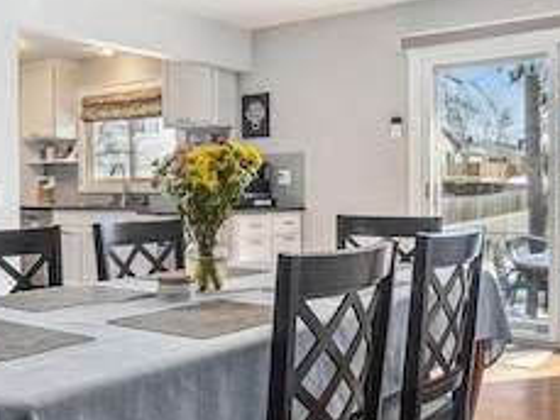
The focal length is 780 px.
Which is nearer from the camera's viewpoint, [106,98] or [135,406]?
[135,406]

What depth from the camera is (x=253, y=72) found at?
641 cm

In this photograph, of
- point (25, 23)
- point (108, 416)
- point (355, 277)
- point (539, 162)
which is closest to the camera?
point (108, 416)

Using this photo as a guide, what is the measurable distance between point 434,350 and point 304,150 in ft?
13.4

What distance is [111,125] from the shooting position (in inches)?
270

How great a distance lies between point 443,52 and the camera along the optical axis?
5.53 m

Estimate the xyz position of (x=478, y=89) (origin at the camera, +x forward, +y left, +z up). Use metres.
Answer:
(5.51, -1.34, 0.84)

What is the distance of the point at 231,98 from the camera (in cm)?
639

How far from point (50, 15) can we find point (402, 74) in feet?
8.30

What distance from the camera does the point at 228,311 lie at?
205 cm

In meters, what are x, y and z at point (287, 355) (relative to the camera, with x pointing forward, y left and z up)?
(1.53, -0.01, -0.28)

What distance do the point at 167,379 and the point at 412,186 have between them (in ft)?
14.2

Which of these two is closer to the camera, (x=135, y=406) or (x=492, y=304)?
(x=135, y=406)

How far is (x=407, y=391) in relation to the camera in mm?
2056

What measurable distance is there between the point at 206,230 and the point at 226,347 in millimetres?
670

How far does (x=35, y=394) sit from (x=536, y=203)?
4521 millimetres

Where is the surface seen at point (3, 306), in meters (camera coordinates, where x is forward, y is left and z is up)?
(2.08, 0.77, -0.27)

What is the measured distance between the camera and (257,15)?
19.2ft

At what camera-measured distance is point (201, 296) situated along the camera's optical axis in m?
2.29

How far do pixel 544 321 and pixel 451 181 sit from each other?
3.64 ft

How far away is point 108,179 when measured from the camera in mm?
6869

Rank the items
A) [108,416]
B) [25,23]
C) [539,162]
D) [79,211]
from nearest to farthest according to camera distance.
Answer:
[108,416] → [25,23] → [539,162] → [79,211]

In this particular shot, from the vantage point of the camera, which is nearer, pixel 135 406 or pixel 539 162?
pixel 135 406
